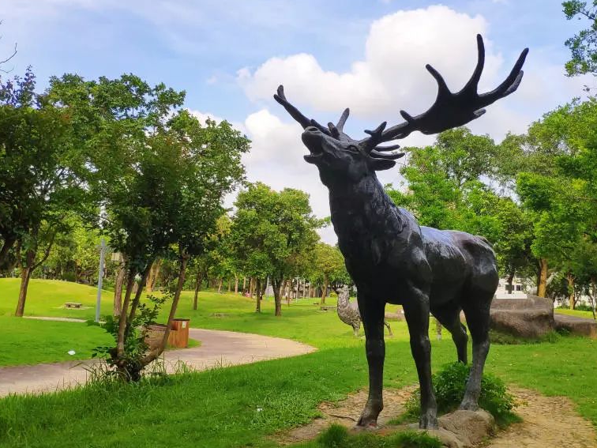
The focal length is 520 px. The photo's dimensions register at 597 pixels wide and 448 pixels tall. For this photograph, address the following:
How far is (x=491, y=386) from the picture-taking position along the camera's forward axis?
605 cm

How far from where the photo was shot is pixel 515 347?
13.0 meters

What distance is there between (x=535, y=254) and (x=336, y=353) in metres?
12.2

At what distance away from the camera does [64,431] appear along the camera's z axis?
19.2 feet

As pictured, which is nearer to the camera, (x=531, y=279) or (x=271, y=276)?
(x=271, y=276)

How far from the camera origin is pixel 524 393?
808 cm

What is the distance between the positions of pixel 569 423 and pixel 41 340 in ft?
48.4

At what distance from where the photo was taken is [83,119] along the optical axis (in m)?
20.3

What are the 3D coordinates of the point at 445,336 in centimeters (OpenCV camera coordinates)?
(556, 425, 1924)

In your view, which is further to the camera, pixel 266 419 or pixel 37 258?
pixel 37 258

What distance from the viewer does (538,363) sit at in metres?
10.4

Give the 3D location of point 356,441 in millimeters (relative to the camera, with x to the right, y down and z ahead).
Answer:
(542, 2013, 4791)

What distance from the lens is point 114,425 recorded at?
6.10 m

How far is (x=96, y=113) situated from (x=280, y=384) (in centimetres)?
1737

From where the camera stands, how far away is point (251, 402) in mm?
7067

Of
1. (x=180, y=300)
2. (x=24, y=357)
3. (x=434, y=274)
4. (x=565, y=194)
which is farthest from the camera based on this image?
(x=180, y=300)

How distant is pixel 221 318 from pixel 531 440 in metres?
27.8

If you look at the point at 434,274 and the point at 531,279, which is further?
the point at 531,279

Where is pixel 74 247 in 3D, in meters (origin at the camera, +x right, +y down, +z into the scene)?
(-22.08, 2.34, 52.86)

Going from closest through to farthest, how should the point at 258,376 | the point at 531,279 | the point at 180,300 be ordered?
the point at 258,376
the point at 180,300
the point at 531,279

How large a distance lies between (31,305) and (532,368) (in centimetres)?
3328

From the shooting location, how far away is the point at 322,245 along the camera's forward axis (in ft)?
169

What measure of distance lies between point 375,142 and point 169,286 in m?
7.51
